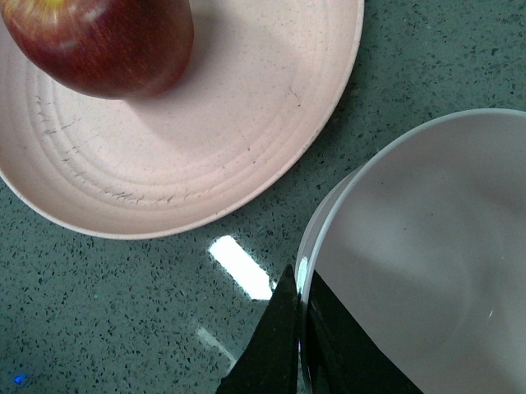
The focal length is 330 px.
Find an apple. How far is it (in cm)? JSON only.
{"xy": [107, 48], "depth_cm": 13.1}
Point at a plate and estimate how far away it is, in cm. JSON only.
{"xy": [159, 166], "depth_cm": 18.7}
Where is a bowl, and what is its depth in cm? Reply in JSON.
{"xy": [415, 241], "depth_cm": 14.7}
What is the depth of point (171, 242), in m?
0.186
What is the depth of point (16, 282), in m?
0.203
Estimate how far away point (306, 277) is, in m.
0.090
